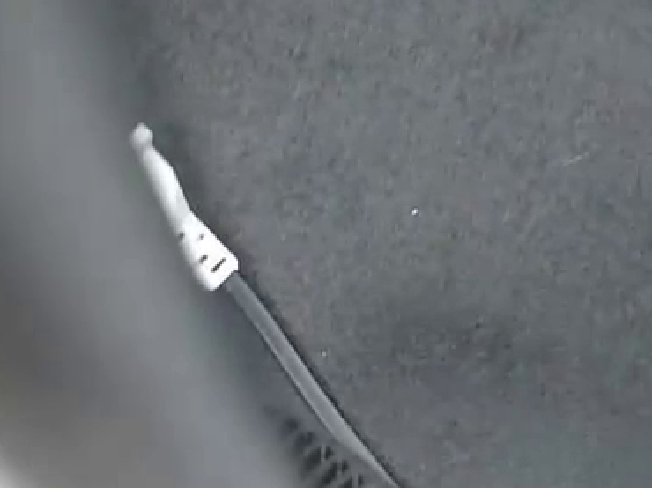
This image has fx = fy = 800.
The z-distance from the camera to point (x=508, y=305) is 19.3 cm.
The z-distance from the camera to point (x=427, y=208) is 19.0 cm.
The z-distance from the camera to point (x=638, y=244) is 19.6 cm.
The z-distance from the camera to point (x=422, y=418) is 19.2 cm.
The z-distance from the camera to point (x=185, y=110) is 18.1 cm.
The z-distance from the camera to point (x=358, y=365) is 19.0 cm.
